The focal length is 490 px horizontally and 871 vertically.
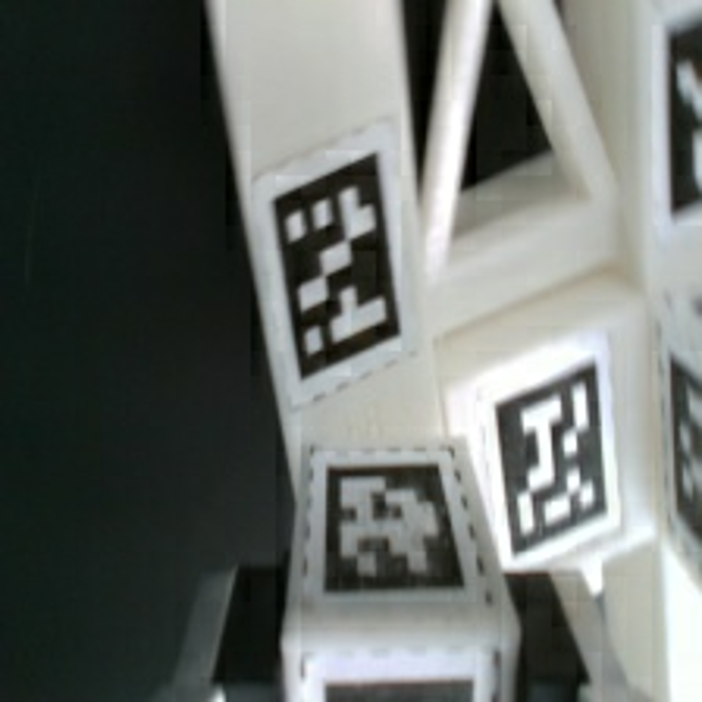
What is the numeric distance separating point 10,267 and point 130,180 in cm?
5.0

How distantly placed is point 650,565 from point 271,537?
142 mm

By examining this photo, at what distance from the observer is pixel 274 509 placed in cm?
20.7

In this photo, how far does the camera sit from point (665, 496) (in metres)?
0.103

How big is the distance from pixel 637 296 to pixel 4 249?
20.8cm

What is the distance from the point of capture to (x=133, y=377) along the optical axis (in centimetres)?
19.7

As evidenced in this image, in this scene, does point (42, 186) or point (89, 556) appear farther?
point (89, 556)

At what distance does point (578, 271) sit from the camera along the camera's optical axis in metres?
0.106

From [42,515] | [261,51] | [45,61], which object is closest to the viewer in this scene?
[261,51]

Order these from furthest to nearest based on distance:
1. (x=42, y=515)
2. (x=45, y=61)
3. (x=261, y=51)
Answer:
1. (x=42, y=515)
2. (x=45, y=61)
3. (x=261, y=51)

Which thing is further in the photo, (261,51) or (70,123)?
(70,123)

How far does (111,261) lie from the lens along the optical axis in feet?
0.619

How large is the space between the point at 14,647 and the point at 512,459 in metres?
0.221

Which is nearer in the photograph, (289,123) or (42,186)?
(289,123)

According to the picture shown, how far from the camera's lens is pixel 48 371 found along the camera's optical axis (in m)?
0.195

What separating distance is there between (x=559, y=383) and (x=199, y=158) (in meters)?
0.136

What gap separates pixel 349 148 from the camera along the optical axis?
0.299 feet

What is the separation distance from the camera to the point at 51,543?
0.682ft

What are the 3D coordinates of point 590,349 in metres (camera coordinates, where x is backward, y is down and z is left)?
(-0.101, 0.000, -0.048)

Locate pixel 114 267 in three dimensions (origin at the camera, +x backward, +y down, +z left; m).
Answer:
(-0.189, -0.017, 0.092)

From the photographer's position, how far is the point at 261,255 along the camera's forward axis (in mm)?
94

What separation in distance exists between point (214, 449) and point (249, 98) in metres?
0.130

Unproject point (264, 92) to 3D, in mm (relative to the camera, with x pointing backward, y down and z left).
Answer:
(-89, -26, 16)
